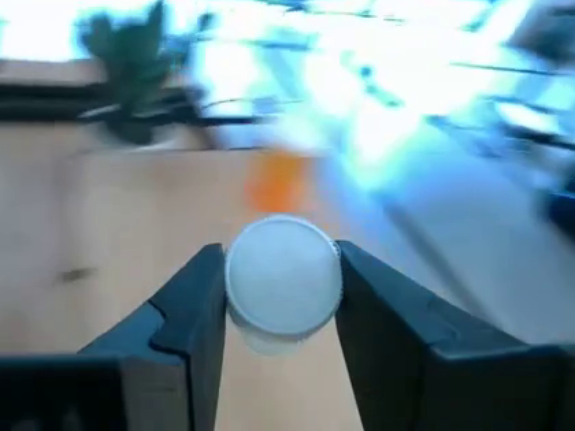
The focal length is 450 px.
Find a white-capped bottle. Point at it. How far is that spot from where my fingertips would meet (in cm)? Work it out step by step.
Where the fingertips would meet: at (279, 261), depth ≈ 10.9 cm
White-capped bottle: at (281, 279), depth ≈ 9.4 cm
Forward = object depth - fingertip depth = 9.4 - 10.9 = -1.5 cm
Right of the fingertips ≈ -0.1 cm
Down from the fingertips ≈ 0.1 cm
Distance = √(forward² + right² + down²) = √((-1.5)² + (-0.1)² + 0.1²) = 1.5 cm
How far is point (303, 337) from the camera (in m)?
0.091
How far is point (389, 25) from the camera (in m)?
3.166
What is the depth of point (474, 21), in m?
3.302
